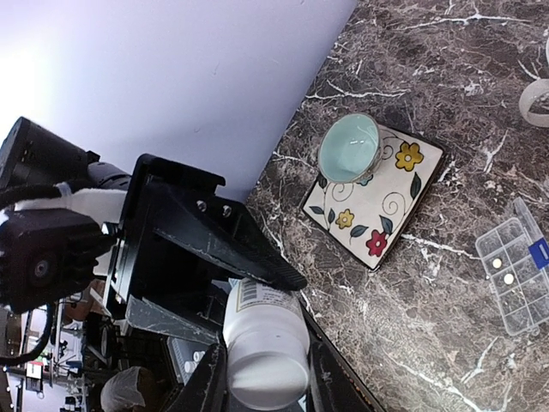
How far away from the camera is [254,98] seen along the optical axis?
0.681 metres

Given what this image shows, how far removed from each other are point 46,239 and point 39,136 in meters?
0.110

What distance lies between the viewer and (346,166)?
0.466 metres

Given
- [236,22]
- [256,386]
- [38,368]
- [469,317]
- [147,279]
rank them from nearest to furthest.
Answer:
[256,386], [147,279], [469,317], [236,22], [38,368]

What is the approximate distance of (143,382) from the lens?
1.884m

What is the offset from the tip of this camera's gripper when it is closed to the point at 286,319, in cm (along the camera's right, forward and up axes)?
(0.7, 0.6, 1.2)

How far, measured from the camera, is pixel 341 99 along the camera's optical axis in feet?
1.890

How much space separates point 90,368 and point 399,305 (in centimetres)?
346.1

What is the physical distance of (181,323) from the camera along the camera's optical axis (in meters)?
0.132

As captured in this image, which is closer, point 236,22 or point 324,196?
point 324,196

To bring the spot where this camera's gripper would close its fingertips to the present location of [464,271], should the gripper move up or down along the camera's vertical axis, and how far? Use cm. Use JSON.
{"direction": "down", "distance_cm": 3.0}

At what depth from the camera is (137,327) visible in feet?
0.459

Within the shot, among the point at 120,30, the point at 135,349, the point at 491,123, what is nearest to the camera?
the point at 491,123

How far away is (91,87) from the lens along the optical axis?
51.4 cm

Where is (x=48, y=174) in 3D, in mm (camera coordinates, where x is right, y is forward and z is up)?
(-141, 154, 21)

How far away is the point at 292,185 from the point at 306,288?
22.4 cm

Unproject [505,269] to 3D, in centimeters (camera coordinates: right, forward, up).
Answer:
(28.0, 26.1, -7.3)

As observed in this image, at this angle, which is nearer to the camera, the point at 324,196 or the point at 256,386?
the point at 256,386

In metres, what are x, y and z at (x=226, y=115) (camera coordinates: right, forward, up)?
(-0.095, 0.675, 0.217)

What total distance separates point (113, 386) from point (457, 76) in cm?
260.3

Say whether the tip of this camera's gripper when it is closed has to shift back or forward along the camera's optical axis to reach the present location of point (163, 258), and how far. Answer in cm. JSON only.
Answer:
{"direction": "forward", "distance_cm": 6.1}

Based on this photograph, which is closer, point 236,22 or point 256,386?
point 256,386

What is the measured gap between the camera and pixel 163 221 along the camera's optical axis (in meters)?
0.135

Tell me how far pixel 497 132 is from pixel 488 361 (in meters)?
0.297

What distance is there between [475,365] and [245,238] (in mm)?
328

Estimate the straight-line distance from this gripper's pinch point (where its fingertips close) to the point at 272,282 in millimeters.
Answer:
34

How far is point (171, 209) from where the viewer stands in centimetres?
13.4
